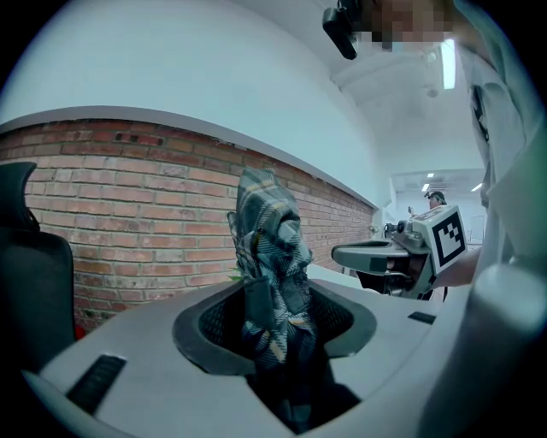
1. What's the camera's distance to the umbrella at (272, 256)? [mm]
96 mm
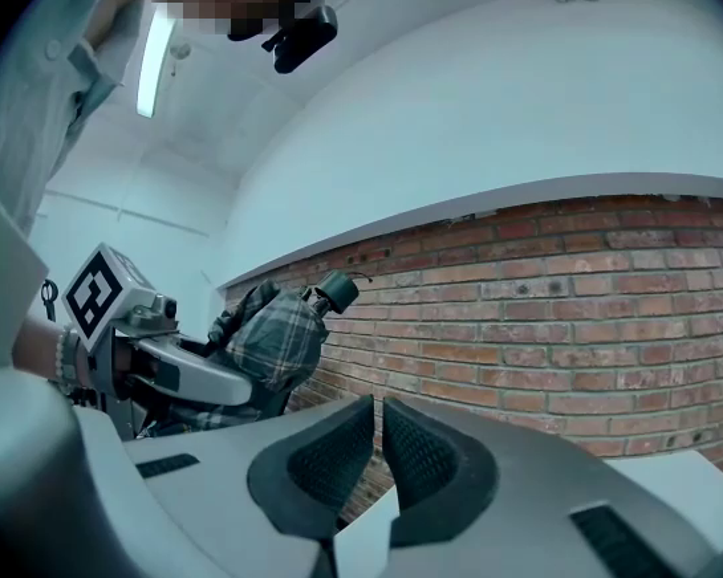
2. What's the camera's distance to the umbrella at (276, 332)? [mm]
176 mm
